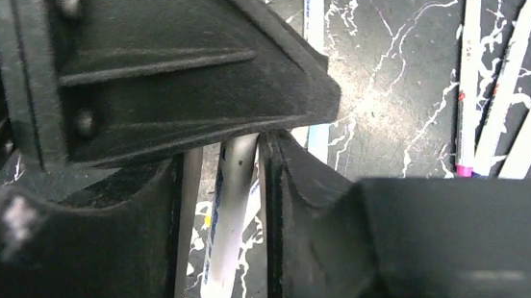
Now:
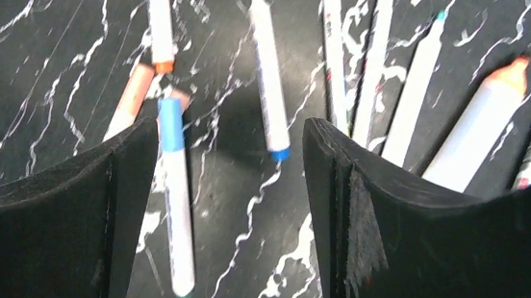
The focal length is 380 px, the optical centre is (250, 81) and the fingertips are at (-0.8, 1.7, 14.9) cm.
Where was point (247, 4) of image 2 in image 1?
[392, 23]
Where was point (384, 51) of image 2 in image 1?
[515, 79]
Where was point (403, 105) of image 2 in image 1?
[525, 129]
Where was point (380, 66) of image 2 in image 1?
[510, 93]
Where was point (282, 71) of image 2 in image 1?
[417, 86]
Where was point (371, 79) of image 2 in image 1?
[501, 103]
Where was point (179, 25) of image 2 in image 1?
[329, 35]
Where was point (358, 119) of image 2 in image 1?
[482, 137]
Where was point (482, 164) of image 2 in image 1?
out of view
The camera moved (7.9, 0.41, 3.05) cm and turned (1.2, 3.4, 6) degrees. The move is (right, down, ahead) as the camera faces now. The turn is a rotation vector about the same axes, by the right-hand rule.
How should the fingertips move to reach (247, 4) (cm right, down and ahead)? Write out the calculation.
In image 1: (392, 23)
Lens distortion: small
Corrected for the turn = (392, 23) rotated by (-1.2, -3.4, -6) degrees = (360, 19)
Parallax in x = 360 - 247 = 113 px
Pixels from centre = 360 - 250 = 110 px
Depth = (focal length · move right - pixels from centre · move ahead) / parallax = (380 · 7.9 - 110 · 3.05) / 113 = (3002 - 335.5) / 113 = 2666.5 / 113 = 23.6 cm
Right of the camera = (x - centre x) · depth / focal length = (247 - 250) · 23.6 / 380 = -0.2 cm
Down from the camera = (y - centre y) · depth / focal length = (4 - 81) · 23.6 / 380 = -4.8 cm
From the fingertips = (right, down, depth) - fingertips = (-0.2, -4.8, 23.6) - (-0.8, 1.7, 14.9) = (0.6, -6.5, 8.7) cm
Would the fingertips close on that exact spot? no
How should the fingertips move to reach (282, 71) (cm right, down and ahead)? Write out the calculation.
In image 1: (417, 86)
Lens distortion: small
Corrected for the turn = (417, 86) rotated by (-1.2, -3.4, -6) degrees = (391, 78)
Parallax in x = 391 - 282 = 109 px
Pixels from centre = 391 - 250 = 141 px
Depth = (focal length · move right - pixels from centre · move ahead) / parallax = (380 · 7.9 - 141 · 3.05) / 109 = (3002 - 430.05) / 109 = 2571.95 / 109 = 23.6 cm
Right of the camera = (x - centre x) · depth / focal length = (282 - 250) · 23.6 / 380 = 2.0 cm
Down from the camera = (y - centre y) · depth / focal length = (71 - 81) · 23.6 / 380 = -0.6 cm
From the fingertips = (right, down, depth) - fingertips = (2.0, -0.6, 23.6) - (-0.8, 1.7, 14.9) = (2.8, -2.3, 8.7) cm
Would the fingertips close on that exact spot? no
